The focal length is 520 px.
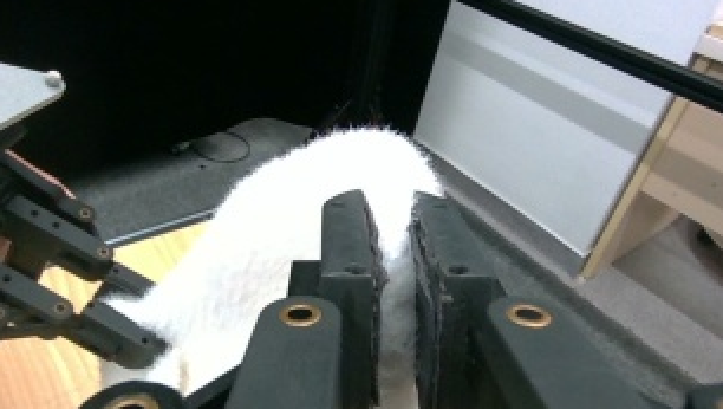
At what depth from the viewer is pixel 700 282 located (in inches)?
61.32

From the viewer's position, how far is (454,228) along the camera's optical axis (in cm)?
9.5

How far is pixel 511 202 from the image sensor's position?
162.8cm

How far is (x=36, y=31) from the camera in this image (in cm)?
112.0

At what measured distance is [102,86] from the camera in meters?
1.308

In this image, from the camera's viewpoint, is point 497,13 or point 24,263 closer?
point 24,263

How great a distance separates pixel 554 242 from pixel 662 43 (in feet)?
2.014

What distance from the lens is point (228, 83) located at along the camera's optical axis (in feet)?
5.083

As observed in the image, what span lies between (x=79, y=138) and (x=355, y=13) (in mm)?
881

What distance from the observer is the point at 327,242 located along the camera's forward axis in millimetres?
90

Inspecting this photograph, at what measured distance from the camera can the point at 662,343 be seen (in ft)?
4.393

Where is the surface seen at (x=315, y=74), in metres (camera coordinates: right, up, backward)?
(-0.155, 0.432, -1.701)

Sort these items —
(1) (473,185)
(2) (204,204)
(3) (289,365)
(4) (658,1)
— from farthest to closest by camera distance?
1. (1) (473,185)
2. (2) (204,204)
3. (4) (658,1)
4. (3) (289,365)

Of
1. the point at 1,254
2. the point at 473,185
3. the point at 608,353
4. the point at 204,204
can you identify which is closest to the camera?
the point at 1,254

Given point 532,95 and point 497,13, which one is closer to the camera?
point 497,13

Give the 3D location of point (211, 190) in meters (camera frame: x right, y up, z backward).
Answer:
(-0.482, 0.046, -1.630)

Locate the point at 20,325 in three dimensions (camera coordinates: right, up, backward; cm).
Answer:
(-13.1, -4.6, -19.1)

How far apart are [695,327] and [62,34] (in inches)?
69.41

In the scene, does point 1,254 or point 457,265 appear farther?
point 1,254

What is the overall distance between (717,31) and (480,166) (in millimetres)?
738

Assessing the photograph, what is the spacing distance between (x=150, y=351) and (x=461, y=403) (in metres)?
0.170

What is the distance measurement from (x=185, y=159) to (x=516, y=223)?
1115 millimetres

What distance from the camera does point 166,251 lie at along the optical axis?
0.525 m
